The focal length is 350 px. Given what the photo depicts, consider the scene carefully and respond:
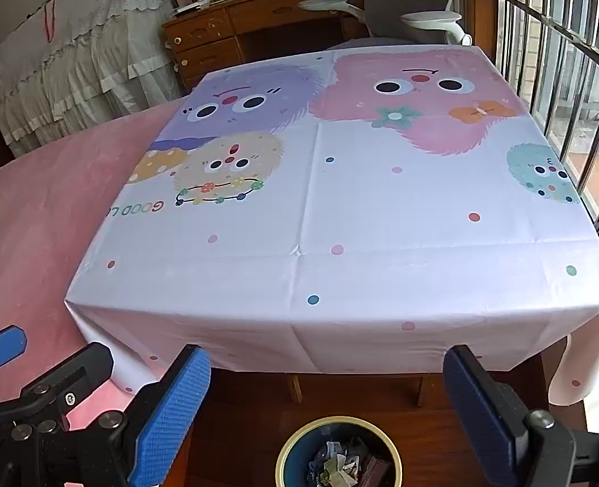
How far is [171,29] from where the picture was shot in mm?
1525

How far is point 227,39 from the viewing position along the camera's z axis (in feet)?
5.105

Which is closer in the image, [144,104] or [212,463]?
[212,463]

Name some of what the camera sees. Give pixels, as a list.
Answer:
- tablecloth (365, 235)

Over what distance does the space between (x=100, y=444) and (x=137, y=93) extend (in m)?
2.102

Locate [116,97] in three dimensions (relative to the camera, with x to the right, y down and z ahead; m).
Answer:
(-1.067, -0.839, 1.672)

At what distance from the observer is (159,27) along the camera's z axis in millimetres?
1583

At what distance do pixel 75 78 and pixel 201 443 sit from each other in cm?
209.4

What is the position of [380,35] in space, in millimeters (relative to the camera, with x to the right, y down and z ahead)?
(315, -863, 1218)

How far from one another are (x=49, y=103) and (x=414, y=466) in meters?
2.747

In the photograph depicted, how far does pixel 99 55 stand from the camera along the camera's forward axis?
60.79 inches

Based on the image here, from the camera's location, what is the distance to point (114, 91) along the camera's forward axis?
5.434ft

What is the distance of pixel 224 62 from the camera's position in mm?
1645

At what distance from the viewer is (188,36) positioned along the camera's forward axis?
1.545 m

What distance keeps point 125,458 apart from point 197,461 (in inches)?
43.00

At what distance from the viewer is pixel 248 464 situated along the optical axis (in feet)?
2.906
